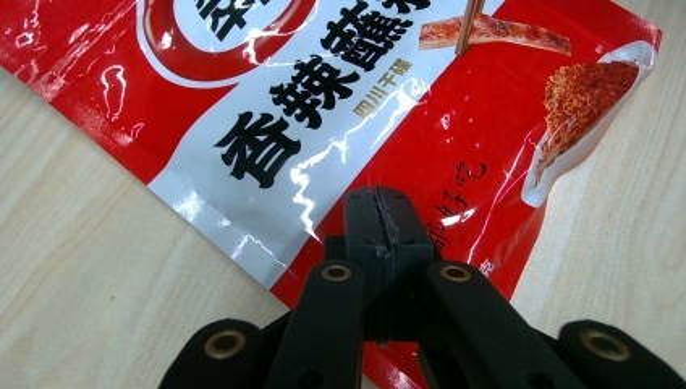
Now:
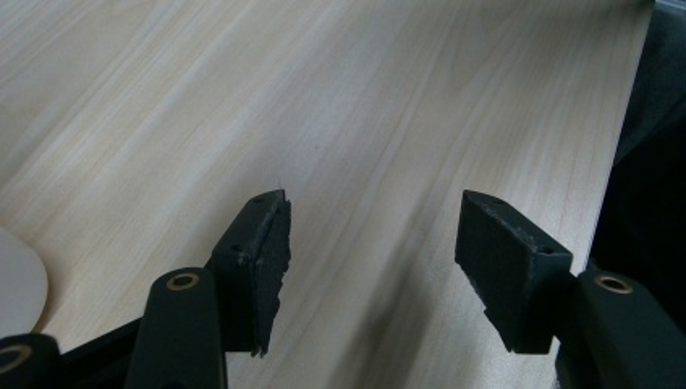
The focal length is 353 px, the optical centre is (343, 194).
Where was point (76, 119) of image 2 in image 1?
out of view
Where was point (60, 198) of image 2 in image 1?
out of view
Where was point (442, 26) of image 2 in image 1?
out of view
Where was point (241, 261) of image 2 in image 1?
on the gripper
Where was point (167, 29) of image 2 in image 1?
out of view
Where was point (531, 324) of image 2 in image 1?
on the gripper
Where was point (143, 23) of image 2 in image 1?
out of view
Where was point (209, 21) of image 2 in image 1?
out of view
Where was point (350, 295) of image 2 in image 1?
out of view
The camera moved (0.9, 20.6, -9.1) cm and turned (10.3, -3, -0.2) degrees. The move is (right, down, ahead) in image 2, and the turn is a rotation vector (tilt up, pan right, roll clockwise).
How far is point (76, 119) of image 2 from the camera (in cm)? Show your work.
Match in image 1: out of view, so can't triangulate
Depth ≈ 16.3 cm
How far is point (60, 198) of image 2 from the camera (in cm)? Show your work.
Match in image 1: out of view, so can't triangulate
Depth ≈ 14.8 cm
